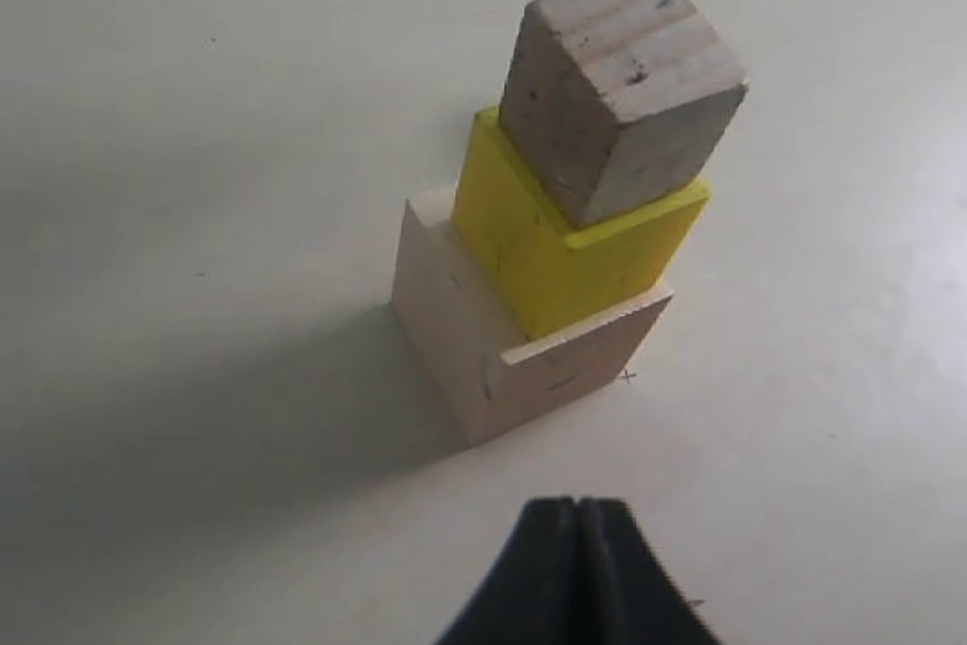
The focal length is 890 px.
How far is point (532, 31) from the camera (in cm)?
25.3
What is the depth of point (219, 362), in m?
0.367
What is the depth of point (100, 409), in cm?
34.7
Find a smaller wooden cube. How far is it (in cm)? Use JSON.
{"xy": [624, 93], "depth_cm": 24.2}
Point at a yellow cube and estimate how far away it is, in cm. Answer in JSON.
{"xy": [555, 273], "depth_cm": 28.5}
